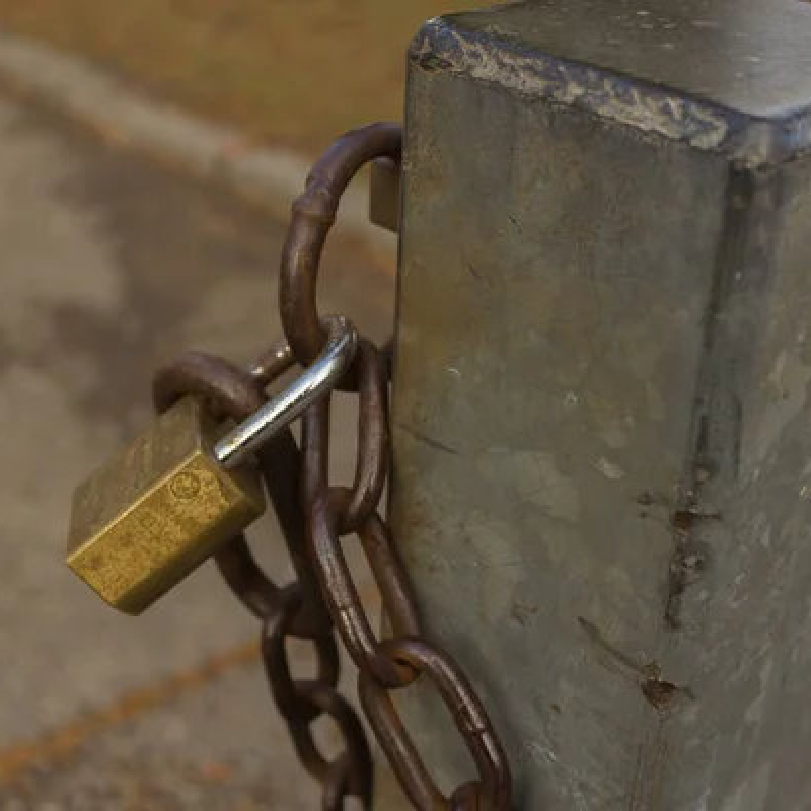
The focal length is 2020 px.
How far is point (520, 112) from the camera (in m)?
0.297
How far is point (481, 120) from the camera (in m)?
0.302
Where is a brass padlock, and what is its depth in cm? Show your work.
Position in the image: (183, 489)
Opposite edges: (84, 580), (355, 333)
Size in the image = √((355 - 84)² + (580 - 333)²) = 367 px
Actual size ≈ 6.5 cm
Depth = focal length · actual size / size in the image = 2020 · 6.5 / 367 = 35.8 cm
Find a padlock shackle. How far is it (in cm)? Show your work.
Position in the image: (292, 396)
Opposite edges: (224, 465), (357, 333)
Size in the image = √((357 - 224)² + (465 - 333)²) = 187 px
Actual size ≈ 3.1 cm
Depth = focal length · actual size / size in the image = 2020 · 3.1 / 187 = 33.5 cm
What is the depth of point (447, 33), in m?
0.304
